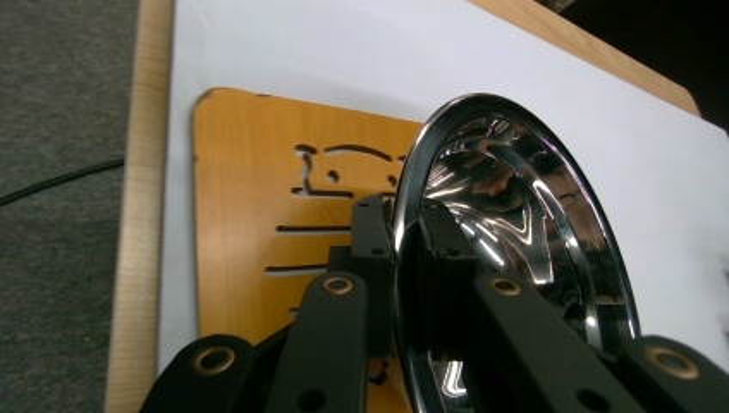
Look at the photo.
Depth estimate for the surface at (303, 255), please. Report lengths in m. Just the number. 0.141
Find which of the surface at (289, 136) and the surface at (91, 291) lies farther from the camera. surface at (91, 291)
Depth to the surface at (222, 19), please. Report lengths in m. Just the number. 0.163
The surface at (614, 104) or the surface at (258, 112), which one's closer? surface at (258, 112)
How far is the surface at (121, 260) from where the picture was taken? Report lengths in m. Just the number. 0.132
